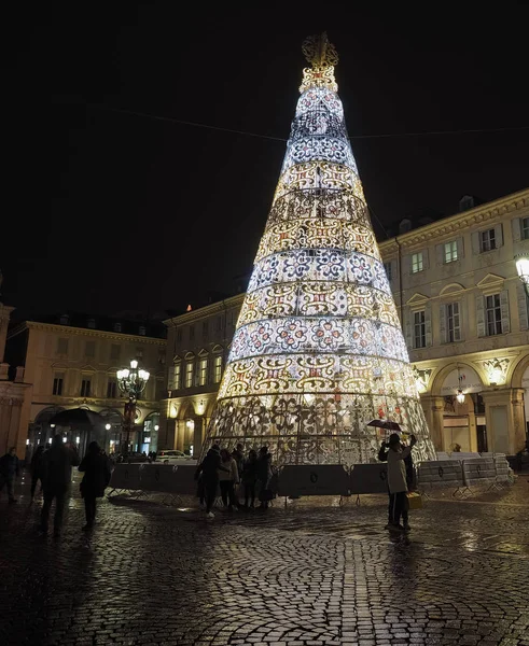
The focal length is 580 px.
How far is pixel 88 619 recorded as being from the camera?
440 cm

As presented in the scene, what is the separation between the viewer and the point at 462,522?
9859mm

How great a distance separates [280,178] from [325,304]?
12.3ft

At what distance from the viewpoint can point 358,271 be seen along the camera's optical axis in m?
13.1

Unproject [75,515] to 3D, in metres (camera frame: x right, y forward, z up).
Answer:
(-3.87, 11.83, -3.94)

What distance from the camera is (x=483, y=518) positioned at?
10.4m

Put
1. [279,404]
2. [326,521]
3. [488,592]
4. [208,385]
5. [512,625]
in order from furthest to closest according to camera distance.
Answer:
1. [208,385]
2. [279,404]
3. [326,521]
4. [488,592]
5. [512,625]

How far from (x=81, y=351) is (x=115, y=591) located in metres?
51.1

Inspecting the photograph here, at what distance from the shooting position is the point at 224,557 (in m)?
7.04

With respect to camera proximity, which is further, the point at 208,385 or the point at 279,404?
the point at 208,385

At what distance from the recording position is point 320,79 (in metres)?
14.7

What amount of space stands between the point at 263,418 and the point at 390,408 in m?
2.82

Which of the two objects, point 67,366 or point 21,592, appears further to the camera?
point 67,366

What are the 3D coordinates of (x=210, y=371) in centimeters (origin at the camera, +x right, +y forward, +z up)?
(-435, 4656, -396)

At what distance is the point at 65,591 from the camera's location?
527cm

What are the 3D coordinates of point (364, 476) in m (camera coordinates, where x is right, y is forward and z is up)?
(2.34, 13.48, -3.59)

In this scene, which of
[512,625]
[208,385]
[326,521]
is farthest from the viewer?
[208,385]

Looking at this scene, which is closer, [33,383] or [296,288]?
[296,288]

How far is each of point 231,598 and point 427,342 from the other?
91.6ft

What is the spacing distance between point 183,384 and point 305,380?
38643 millimetres

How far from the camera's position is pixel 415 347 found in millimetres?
32094

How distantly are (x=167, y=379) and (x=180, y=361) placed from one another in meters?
2.26

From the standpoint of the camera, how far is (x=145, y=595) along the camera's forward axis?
203 inches
